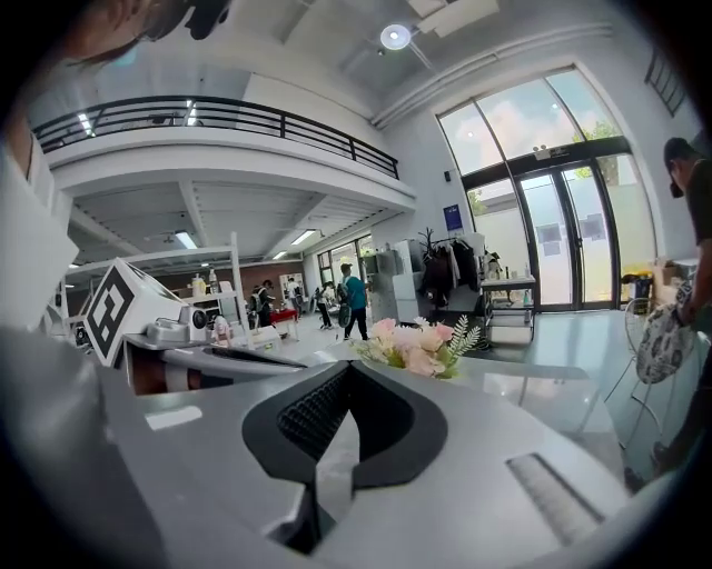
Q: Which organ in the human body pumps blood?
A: The heart
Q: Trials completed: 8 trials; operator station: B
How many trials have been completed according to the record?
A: The record states that 8 trials have been completed.
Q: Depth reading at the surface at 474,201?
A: 2.64m.
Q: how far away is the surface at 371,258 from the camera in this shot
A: 3.71m.
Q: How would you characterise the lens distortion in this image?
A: The image has strong fisheye distortion, with straight lines bending and the corners darkened.
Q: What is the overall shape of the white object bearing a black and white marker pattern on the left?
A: Like a cube
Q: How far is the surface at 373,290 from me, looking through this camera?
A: 3.82m.
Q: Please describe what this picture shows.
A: A fisheye view over a gripper with black fingers shows a bright, high-ceilinged indoor space with a balcony, tall glass doors, shelving, a clothes rack and several people.
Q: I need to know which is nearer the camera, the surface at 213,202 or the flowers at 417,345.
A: The flowers at 417,345.
